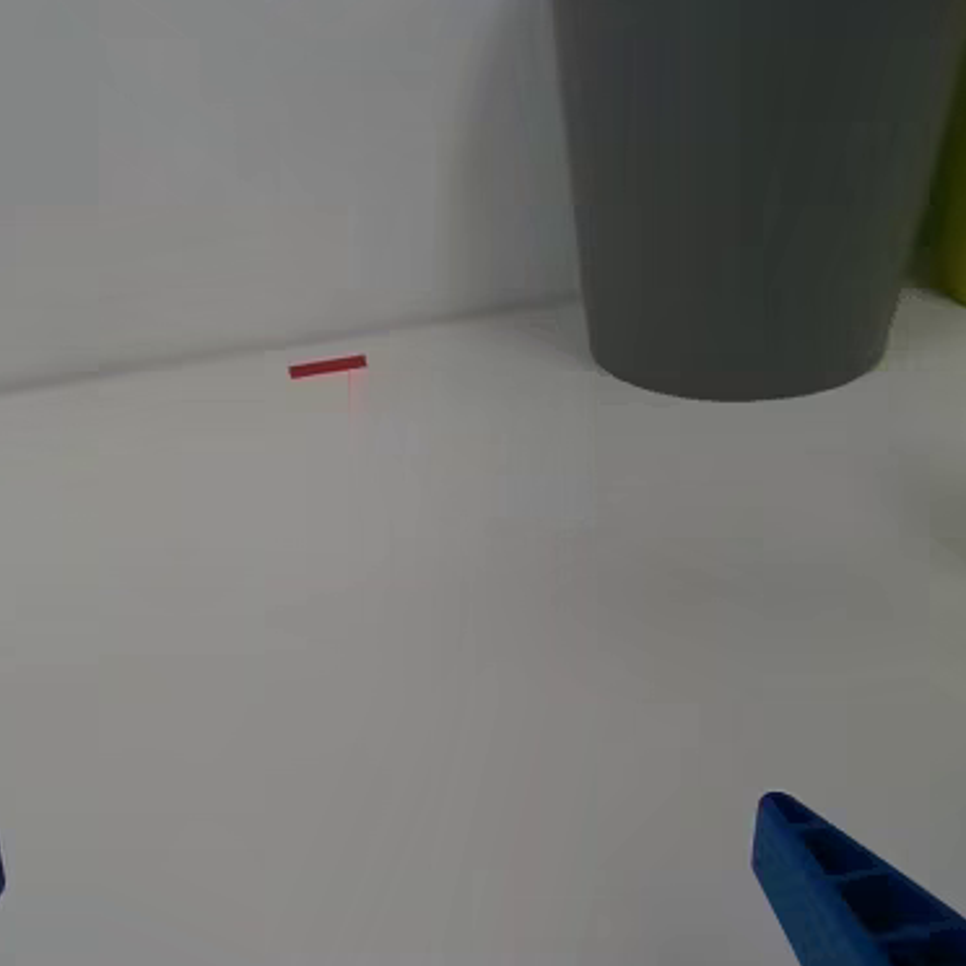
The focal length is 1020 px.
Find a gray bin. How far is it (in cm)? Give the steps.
Pixel: (754, 125)
Opposite edges: (570, 152), (947, 111)
Size in pixels = sqrt((947 - 570)**2 + (152 - 111)**2) = 379 px
Real size ~ 16.6 cm
Distance = focal length * real size / size in pixels = 1020 * 16.6 / 379 = 44.7 cm
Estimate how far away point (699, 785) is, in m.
0.296
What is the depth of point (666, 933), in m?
0.251
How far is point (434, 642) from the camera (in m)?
0.371
